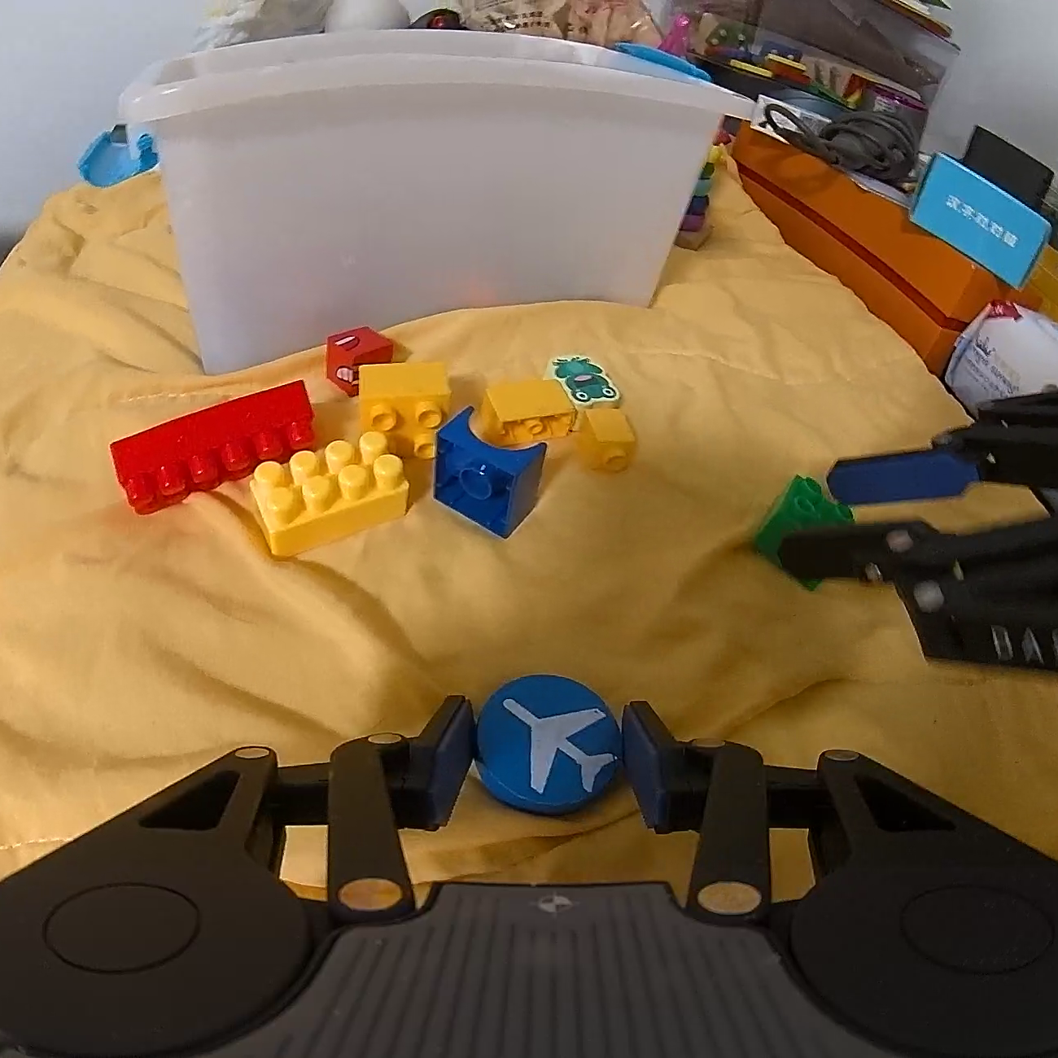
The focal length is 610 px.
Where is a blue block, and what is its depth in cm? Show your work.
Pixel: (487, 483)
Edge pixels: (436, 448), (536, 496)
Size in pixels = √((536 - 436)² + (496 - 448)²) = 111 px
Actual size ≈ 3.5 cm
Distance = focal length × actual size / size in pixels = 610 × 3.5 / 111 = 19.2 cm
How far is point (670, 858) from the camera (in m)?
0.141
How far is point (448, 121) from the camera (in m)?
0.168
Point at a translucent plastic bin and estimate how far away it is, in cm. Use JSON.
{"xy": [387, 177], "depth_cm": 17.9}
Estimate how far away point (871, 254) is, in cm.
36.2
